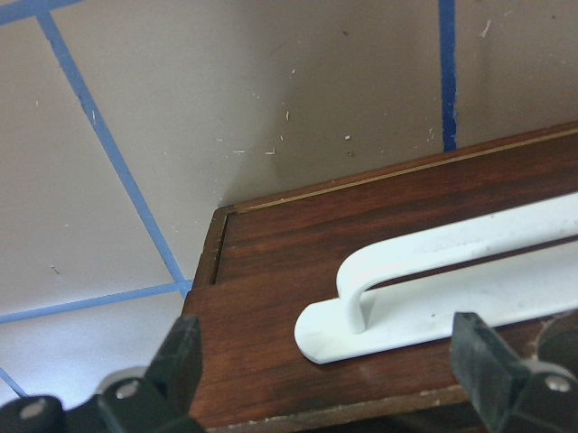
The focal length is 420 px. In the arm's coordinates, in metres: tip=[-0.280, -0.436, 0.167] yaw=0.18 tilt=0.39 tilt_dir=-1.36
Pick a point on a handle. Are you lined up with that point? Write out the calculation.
Handle: pixel (533, 225)
Spot straight below the gripper: (312, 135)
Offset right in the picture: about 0.084 m
Offset up in the picture: about 0.021 m (as if seen from straight overhead; perspective puts the point's pixel below the landing spot)
Picture right, in the arm's axes = (cos(yaw), sin(yaw)) = (cos(0.18), sin(0.18)) = (0.984, 0.179)
Picture up, in the arm's axes = (-sin(yaw), cos(yaw)) = (-0.179, 0.984)
Move = offset right * picture right + offset up * picture up = 0.084 * (0.984, 0.179) + 0.021 * (-0.179, 0.984) = (0.079, 0.036) m
Target = tip + move = (-0.280, -0.436) + (0.079, 0.036) = (-0.201, -0.400) m
Length of the move = sqrt(0.079^2 + 0.036^2) = 0.087 m
Lined up (within 0.02 m)? 0.087 >= 0.02, so no
